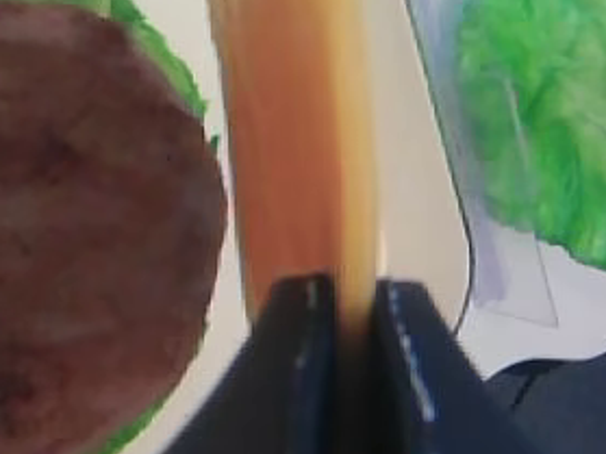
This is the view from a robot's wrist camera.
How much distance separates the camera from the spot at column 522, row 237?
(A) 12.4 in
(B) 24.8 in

A

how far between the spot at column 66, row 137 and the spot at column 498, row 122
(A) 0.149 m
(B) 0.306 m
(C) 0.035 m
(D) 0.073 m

A

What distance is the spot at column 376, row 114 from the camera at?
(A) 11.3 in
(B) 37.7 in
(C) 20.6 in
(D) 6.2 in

A

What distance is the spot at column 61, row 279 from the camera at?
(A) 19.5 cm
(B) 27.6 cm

A

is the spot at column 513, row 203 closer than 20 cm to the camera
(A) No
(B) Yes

A

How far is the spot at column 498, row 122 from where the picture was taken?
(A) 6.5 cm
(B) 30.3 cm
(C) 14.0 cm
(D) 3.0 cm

B

